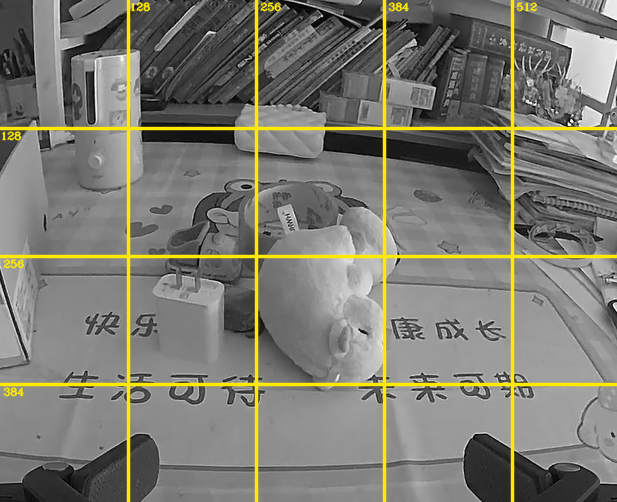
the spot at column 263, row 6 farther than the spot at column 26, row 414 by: 439 millimeters
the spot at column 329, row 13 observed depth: 711 millimeters
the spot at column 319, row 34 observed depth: 718 millimeters
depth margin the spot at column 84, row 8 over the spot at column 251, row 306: 297 millimeters
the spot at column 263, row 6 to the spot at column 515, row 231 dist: 503 millimeters
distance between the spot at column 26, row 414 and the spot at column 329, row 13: 706 millimeters
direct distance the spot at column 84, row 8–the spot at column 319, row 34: 379 millimeters
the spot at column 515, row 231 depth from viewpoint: 528 millimeters
